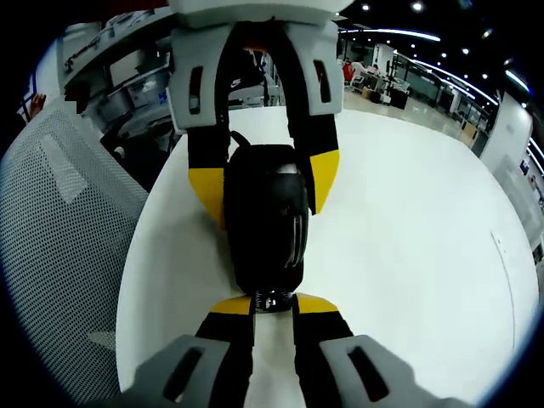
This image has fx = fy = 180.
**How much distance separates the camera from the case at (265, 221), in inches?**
3.5 in

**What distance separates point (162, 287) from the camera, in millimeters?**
126 mm

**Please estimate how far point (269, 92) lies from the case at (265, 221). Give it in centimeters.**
91.8 cm

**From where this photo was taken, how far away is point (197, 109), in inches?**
3.1 in

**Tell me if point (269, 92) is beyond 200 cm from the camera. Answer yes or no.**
No

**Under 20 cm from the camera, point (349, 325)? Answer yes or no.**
Yes

